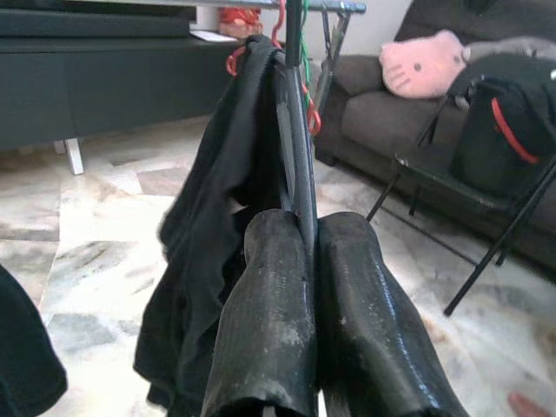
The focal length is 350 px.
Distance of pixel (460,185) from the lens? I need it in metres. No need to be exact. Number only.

1.00

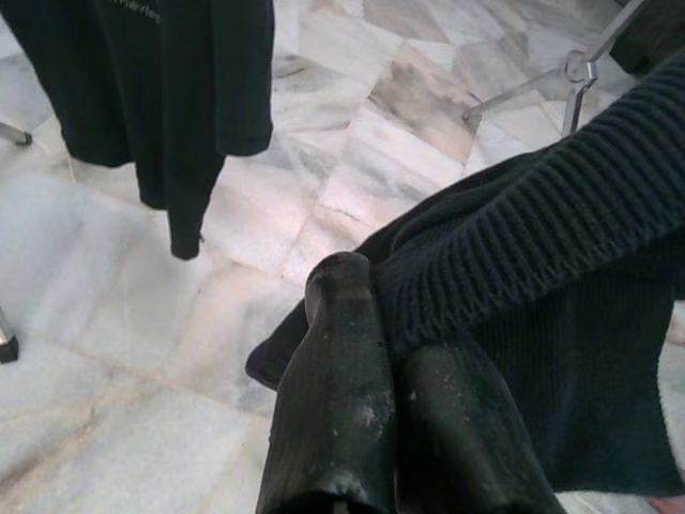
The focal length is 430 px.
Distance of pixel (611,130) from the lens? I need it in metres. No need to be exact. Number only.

0.06

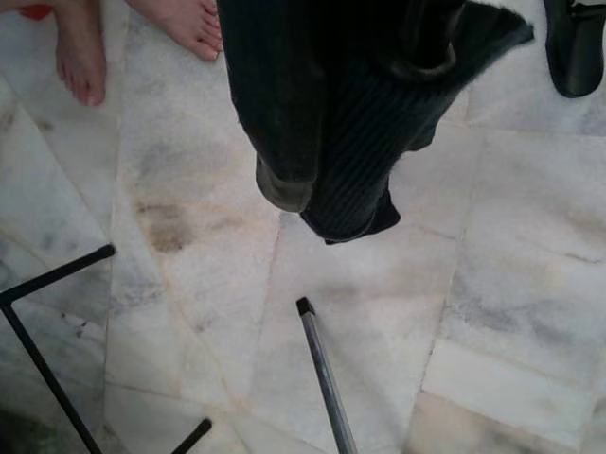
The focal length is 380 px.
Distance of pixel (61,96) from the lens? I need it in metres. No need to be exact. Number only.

0.69

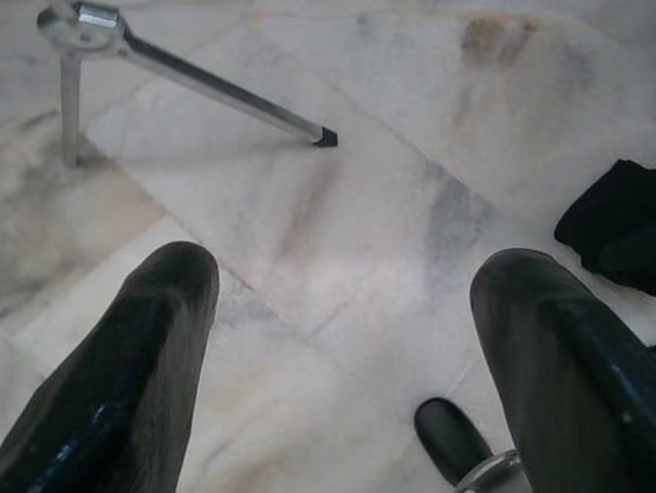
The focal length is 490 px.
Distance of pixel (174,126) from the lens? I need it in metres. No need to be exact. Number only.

0.78

